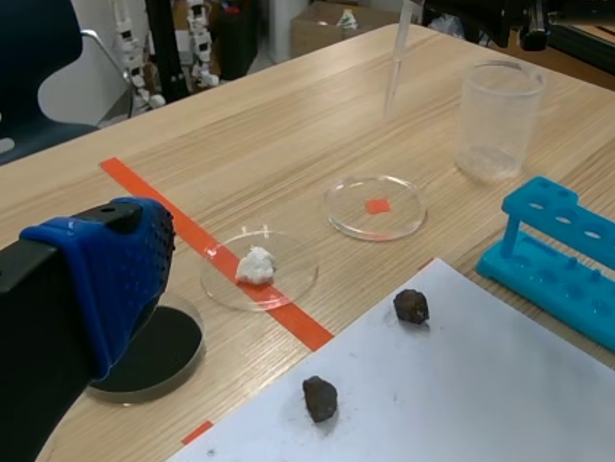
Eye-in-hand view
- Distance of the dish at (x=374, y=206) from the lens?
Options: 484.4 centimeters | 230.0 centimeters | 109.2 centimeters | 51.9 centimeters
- 51.9 centimeters
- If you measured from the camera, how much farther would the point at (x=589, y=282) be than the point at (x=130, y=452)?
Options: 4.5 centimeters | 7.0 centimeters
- 7.0 centimeters
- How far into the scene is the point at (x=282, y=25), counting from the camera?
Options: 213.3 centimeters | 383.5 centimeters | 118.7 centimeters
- 213.3 centimeters
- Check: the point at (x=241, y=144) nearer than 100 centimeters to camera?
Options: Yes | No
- Yes
